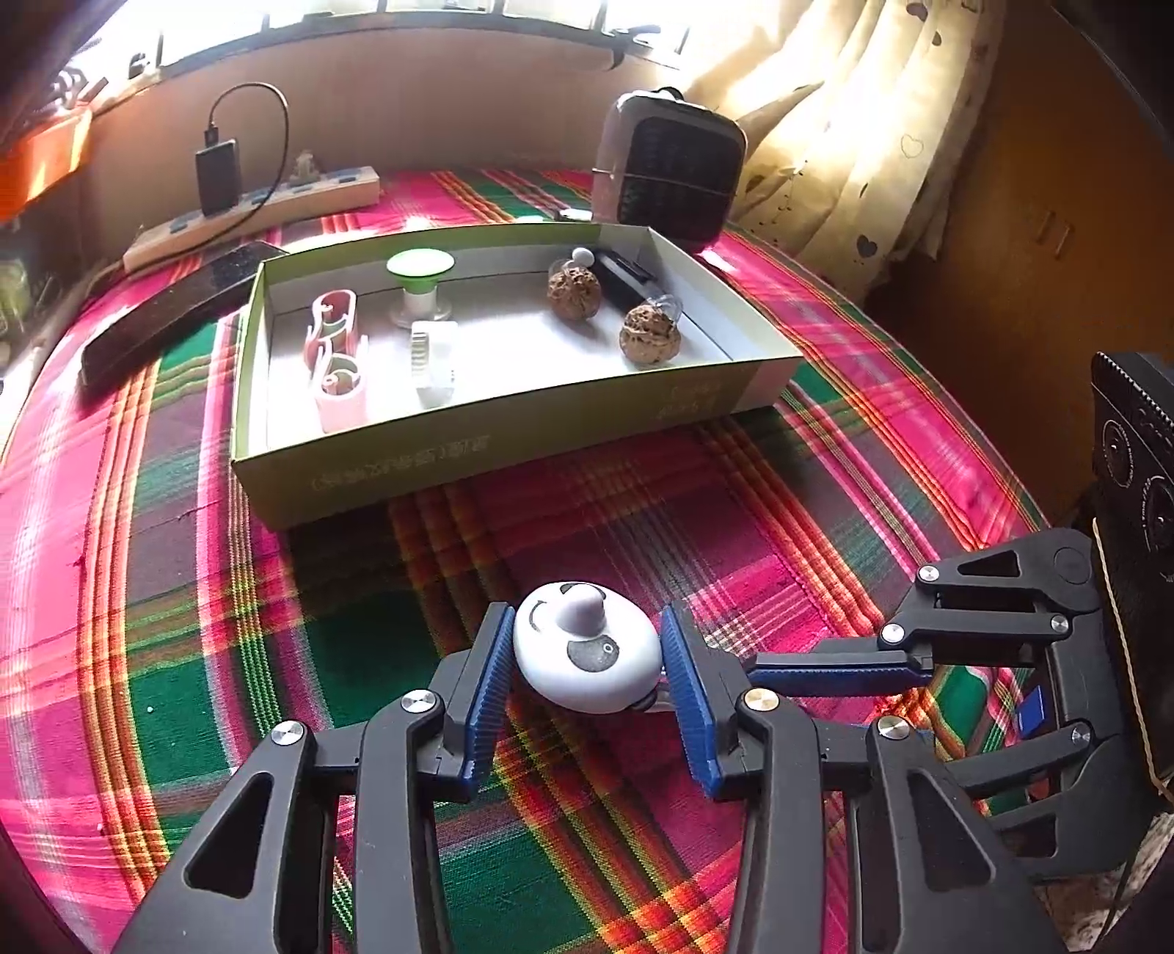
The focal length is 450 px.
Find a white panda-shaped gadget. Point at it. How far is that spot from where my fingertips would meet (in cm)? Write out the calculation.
Where the fingertips would meet: at (586, 616), depth: about 13.1 cm
White panda-shaped gadget: at (585, 643), depth: about 10.5 cm
Ahead = object depth - fingertip depth = 10.5 - 13.1 = -2.6 cm
Right of the fingertips: about 0.0 cm
Down from the fingertips: about 0.0 cm
Straight-line distance = sqrt(ahead^2 + right^2 + down^2) = sqrt((-2.6)^2 + 0.0^2 + 0.0^2) = 2.6 cm
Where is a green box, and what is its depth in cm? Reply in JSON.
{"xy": [299, 478], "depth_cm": 11.2}
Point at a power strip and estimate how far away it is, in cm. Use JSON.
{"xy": [344, 190], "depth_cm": 28.3}
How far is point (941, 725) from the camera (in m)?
0.130
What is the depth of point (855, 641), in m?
0.114
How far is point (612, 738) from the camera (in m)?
0.114
